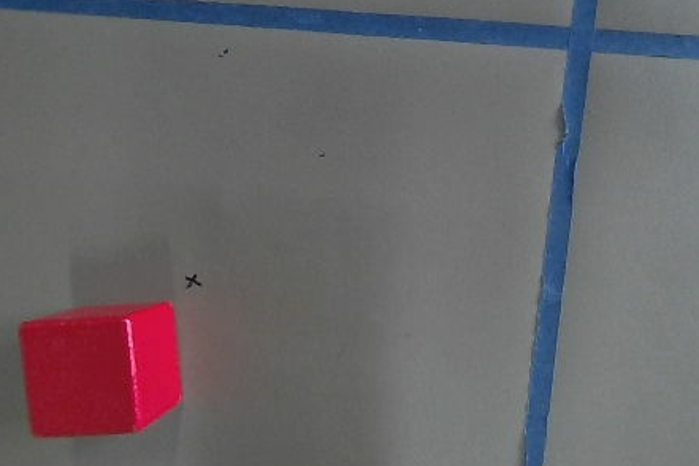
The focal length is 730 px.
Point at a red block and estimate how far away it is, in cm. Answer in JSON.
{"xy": [99, 363], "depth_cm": 29.9}
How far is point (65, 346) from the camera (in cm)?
29.9
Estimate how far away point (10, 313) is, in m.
0.356
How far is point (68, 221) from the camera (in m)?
0.350
